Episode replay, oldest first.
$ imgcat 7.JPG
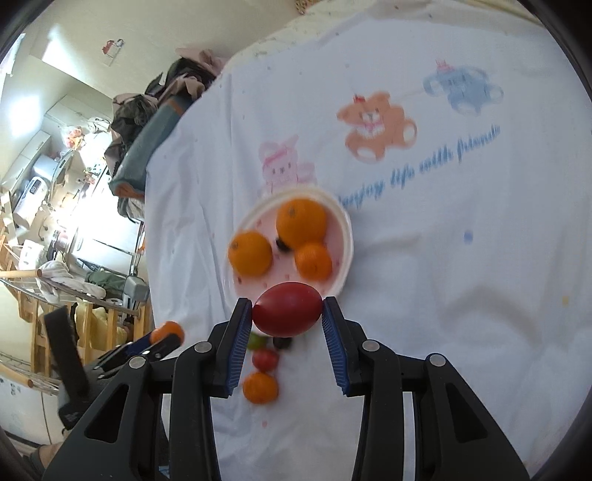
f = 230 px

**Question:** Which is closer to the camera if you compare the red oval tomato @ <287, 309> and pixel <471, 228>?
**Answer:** The red oval tomato @ <287, 309>.

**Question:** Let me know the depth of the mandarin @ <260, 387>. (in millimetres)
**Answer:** 226 millimetres.

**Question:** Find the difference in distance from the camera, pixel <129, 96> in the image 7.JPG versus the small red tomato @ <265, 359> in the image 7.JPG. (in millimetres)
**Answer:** 448 millimetres.

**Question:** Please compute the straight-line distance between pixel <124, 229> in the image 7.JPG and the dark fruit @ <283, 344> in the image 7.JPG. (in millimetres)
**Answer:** 2737 millimetres.

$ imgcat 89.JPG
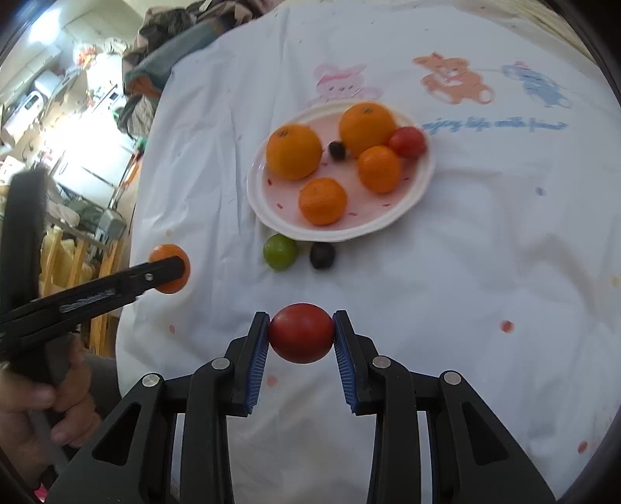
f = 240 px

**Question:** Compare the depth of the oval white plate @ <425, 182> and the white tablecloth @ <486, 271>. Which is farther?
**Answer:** The oval white plate.

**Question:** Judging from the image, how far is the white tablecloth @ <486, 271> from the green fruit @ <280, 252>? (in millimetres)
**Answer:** 177 millimetres.

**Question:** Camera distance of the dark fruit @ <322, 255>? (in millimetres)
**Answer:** 201 millimetres.

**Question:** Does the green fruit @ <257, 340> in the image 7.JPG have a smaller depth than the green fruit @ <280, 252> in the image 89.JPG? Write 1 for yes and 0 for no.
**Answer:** 0

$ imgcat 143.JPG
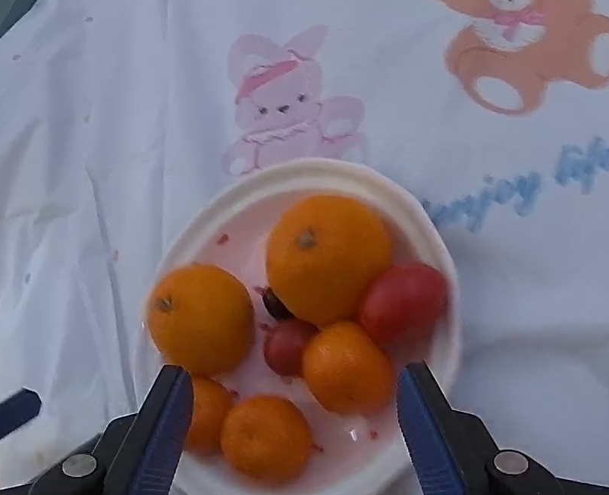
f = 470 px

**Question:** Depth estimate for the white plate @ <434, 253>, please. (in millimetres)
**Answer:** 204 millimetres.

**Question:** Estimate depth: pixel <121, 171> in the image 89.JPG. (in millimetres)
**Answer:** 1898 millimetres.

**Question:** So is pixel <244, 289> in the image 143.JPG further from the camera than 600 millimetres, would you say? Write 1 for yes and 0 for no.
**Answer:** 0

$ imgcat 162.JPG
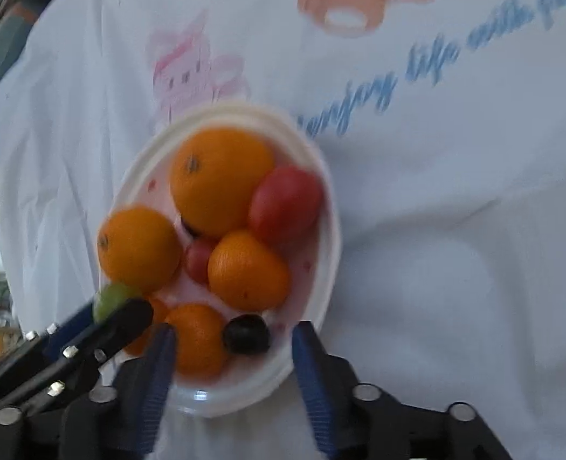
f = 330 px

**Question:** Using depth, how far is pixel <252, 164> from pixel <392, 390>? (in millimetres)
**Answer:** 127 millimetres.

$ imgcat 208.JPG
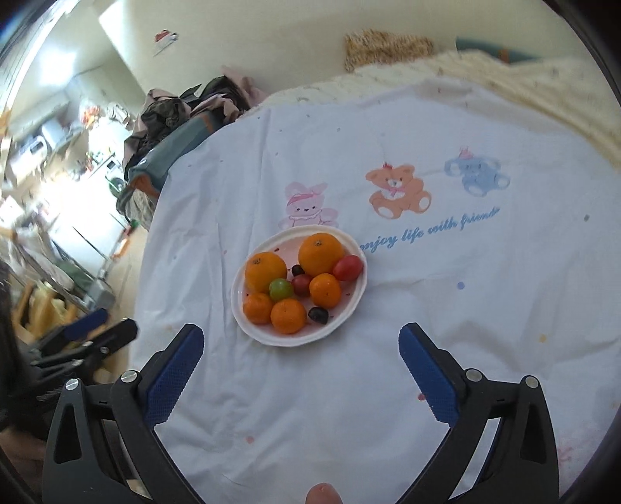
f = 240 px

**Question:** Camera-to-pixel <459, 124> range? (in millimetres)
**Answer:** 417 millimetres.

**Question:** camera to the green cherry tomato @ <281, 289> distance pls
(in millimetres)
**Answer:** 306 millimetres.

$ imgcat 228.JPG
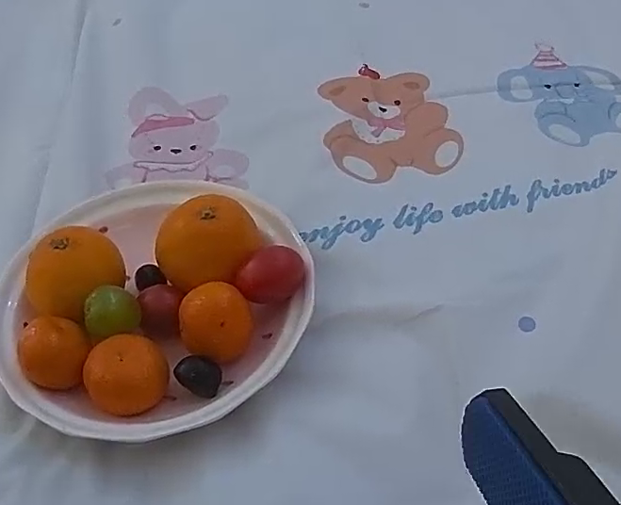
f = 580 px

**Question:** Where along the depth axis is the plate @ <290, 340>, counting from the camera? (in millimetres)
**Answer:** 299 millimetres.

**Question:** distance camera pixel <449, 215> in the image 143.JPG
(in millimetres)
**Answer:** 222 millimetres.

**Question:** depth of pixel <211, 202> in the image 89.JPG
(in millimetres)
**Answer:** 275 millimetres.

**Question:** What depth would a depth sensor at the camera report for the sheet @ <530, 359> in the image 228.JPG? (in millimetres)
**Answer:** 292 millimetres.

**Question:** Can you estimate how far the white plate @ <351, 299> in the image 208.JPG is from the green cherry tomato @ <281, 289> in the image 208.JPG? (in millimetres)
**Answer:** 90 millimetres.

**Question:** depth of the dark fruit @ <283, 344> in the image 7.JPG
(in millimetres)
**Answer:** 245 millimetres.

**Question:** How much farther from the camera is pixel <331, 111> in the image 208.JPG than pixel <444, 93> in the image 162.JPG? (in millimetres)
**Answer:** 529 millimetres.

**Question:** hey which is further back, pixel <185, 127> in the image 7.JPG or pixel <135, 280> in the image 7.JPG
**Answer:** Pixel <135, 280> in the image 7.JPG.

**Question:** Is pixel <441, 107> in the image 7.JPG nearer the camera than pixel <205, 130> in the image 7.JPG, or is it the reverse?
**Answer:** Pixel <441, 107> in the image 7.JPG.

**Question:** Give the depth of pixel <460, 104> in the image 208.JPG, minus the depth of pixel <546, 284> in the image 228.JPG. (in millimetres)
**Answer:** 138 millimetres.

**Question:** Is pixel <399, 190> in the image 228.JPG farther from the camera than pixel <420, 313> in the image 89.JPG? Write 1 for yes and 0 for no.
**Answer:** 1

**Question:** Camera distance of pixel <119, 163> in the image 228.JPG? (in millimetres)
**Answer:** 438 millimetres.

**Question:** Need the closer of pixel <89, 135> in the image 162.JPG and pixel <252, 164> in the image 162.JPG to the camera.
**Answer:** Pixel <252, 164> in the image 162.JPG.

